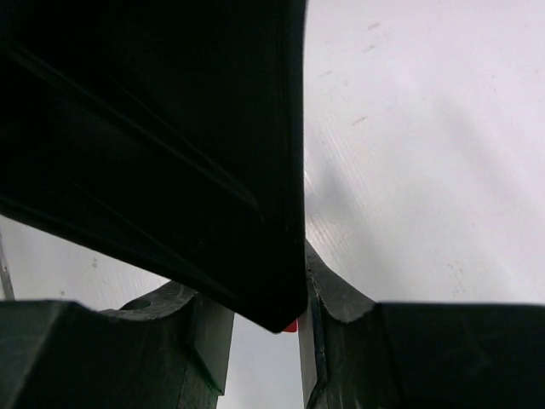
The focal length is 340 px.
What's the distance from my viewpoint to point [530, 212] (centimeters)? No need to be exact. I'd say 30 centimeters.
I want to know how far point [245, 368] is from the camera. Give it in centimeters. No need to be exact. Somewhere near 28 centimeters.
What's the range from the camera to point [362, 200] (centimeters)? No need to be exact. It's roughly 31 centimeters from the lens.
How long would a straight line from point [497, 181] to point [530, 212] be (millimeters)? It's about 38 millimeters.
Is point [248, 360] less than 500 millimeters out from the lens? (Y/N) Y.
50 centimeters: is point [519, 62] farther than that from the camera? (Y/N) N.
